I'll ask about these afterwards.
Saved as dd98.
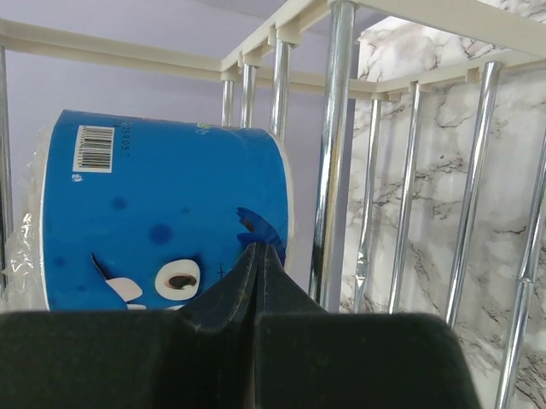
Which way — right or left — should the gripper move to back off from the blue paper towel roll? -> Right.
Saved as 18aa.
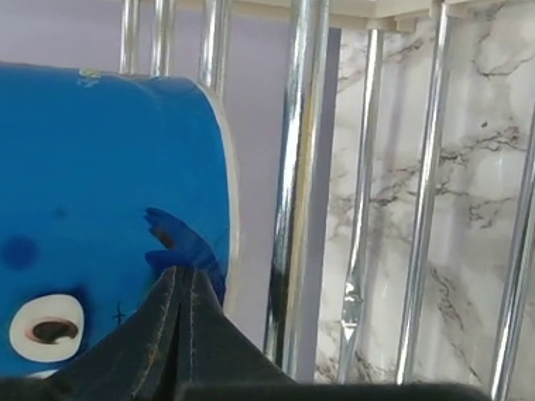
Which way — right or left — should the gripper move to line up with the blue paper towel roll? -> Left.
